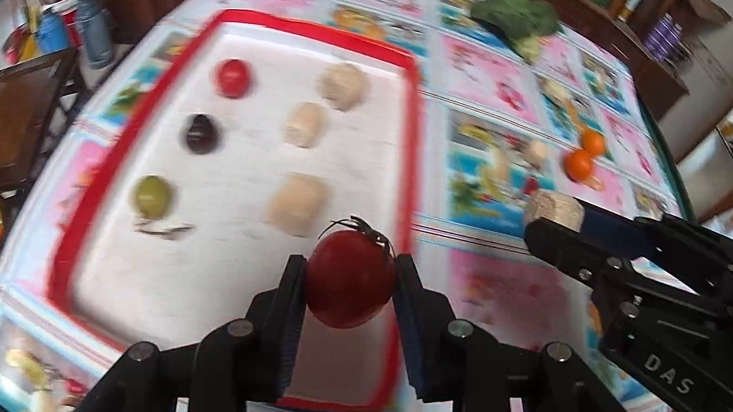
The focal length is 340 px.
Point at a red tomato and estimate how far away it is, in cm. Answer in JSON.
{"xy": [351, 265], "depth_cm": 10.0}
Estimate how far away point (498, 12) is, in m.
0.40
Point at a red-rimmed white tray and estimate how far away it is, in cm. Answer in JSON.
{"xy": [129, 285], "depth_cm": 16.2}
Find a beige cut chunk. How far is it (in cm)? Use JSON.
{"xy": [296, 206], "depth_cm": 18.8}
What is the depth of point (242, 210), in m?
0.21
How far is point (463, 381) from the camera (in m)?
0.06
